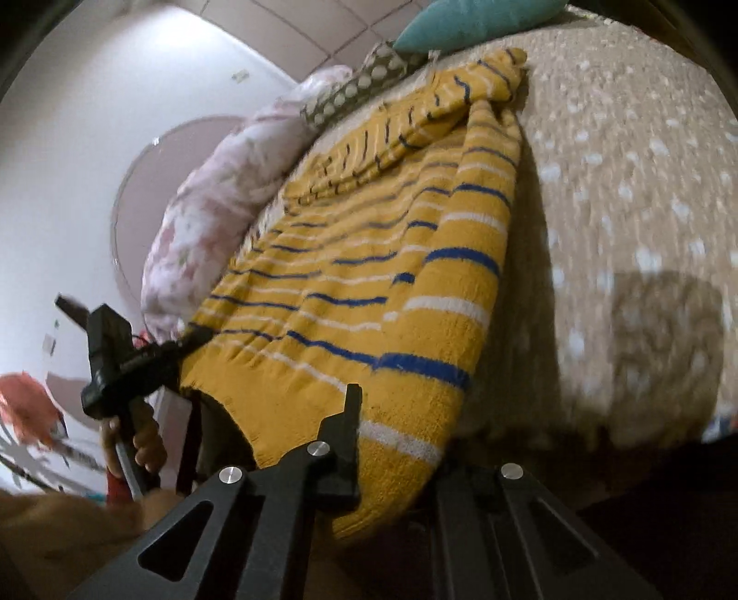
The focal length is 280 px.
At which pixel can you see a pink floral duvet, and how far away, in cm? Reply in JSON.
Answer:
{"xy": [208, 217], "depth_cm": 65.4}

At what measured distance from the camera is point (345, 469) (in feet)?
0.256

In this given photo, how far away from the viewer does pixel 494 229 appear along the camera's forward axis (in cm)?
10.9

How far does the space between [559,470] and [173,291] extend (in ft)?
2.676

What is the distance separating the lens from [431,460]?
7.4 cm

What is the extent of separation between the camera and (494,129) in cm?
15.2

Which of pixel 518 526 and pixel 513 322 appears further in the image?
pixel 513 322

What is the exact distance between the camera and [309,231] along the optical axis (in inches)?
12.90

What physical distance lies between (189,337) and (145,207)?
1.470m

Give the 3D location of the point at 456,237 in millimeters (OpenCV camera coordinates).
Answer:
(39, -34, 112)

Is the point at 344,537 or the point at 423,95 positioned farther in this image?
the point at 423,95

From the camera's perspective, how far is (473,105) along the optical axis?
181mm

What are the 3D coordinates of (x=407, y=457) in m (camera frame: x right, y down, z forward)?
(0.012, 0.041, 0.075)

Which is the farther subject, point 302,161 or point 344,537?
point 302,161

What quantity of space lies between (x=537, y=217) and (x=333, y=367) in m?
0.152

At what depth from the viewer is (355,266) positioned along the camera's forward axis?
21.7 centimetres

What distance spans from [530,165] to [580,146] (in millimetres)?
43

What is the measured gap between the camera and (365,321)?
17.5 centimetres
